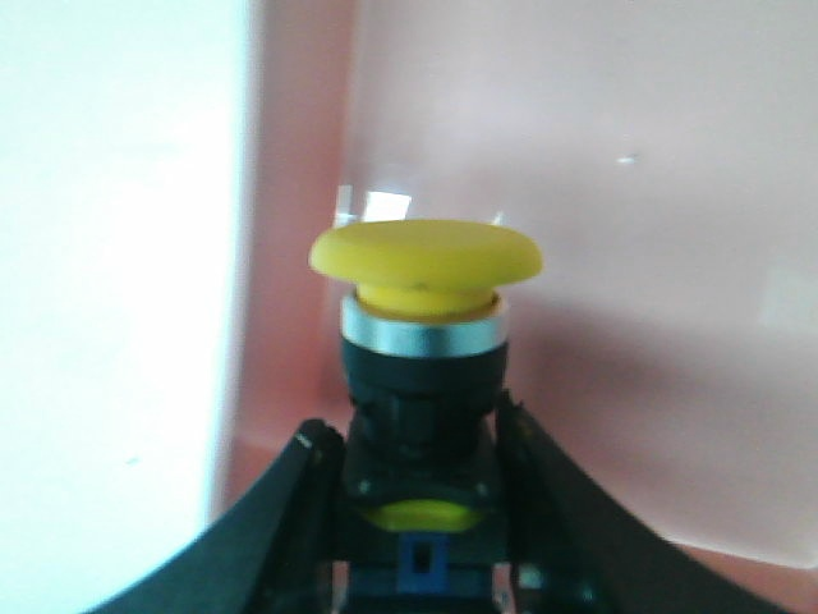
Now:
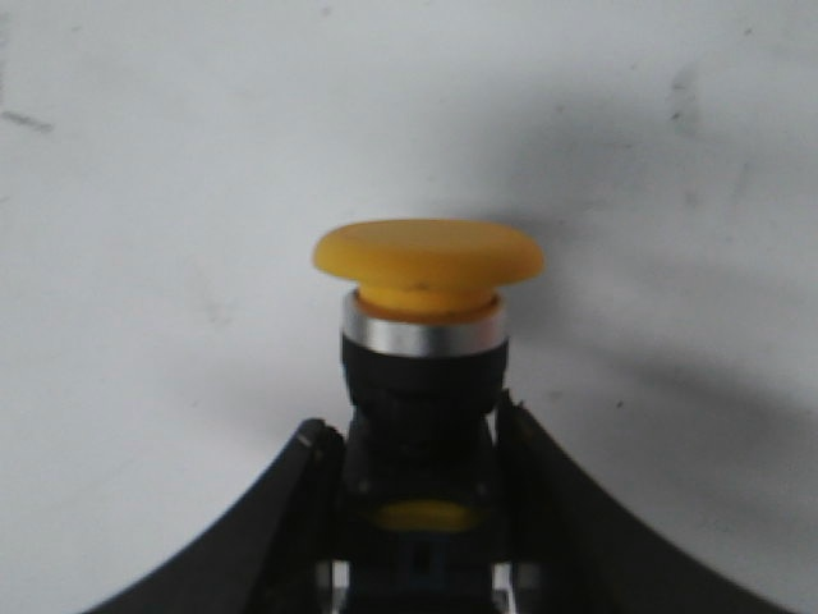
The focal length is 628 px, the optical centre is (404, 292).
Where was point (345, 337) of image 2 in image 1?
moved
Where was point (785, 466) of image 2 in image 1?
[110, 391]
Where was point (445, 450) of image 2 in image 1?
moved
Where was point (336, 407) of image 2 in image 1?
out of view
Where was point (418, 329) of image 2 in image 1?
moved
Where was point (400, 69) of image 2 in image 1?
out of view
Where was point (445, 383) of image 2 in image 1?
moved
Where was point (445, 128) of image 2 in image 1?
out of view
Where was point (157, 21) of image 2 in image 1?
out of view
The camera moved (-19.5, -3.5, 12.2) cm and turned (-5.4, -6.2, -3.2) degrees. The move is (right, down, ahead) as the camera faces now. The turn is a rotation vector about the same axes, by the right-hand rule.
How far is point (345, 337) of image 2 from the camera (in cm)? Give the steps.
Same point in image 1: it moved, so can't triangulate
Depth by eye ~ 10.2 cm
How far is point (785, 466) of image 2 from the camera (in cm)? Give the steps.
Same point in image 1: (110, 391)
Lens distortion: small
Without the rotation = (110, 391) rotated by (5.4, 6.2, 3.2) degrees = (188, 314)
Parallax in x = 188 - 785 = -597 px
Pixels from centre = 188 - 404 = -216 px
Depth = (focal length * move right - pixels from centre * move ahead) / parallax = (628 * (-19.5) - (-216) * 12.2) / (-597) = (-12246 - (-2635.2)) / (-597) = -9610.8 / (-597) = 16.1 cm
